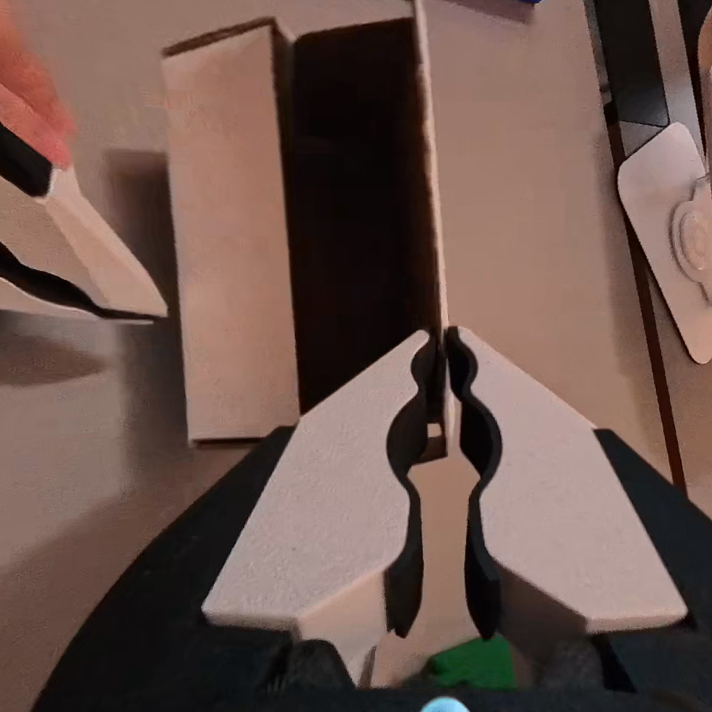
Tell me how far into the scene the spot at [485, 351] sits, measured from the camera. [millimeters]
115 mm
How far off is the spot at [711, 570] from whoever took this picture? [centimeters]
6.0 cm
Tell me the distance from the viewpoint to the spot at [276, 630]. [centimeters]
6.4 cm
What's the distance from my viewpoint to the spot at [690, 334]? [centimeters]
46.9 cm
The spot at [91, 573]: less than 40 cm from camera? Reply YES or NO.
YES
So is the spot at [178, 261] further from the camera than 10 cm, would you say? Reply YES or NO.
YES
